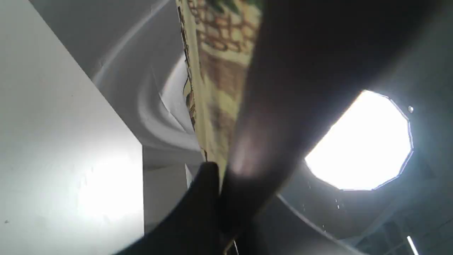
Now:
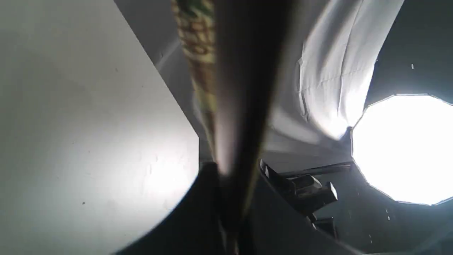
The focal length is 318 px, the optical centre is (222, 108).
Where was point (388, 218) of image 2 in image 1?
[338, 207]
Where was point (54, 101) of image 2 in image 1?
out of view
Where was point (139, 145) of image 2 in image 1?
[71, 157]
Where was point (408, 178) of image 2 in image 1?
[349, 167]
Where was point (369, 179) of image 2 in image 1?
[315, 172]
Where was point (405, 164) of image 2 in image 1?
[346, 154]
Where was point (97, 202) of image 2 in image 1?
[22, 218]
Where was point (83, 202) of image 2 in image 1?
[6, 221]
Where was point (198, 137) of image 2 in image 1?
[141, 144]
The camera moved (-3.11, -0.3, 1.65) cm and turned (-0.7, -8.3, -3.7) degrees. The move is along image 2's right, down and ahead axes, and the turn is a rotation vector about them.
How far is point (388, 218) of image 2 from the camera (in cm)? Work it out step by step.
In image 1: (338, 207)
Lens distortion: small
Without the rotation = (338, 207) rotated by (0.7, 8.3, 3.7) degrees = (386, 218)
Shift in x = 386 - 388 = -2 px, too small to triangulate
Depth: about 486.2 cm
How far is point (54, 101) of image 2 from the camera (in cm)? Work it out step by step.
In image 1: out of view, so can't triangulate
Depth: about 32.7 cm
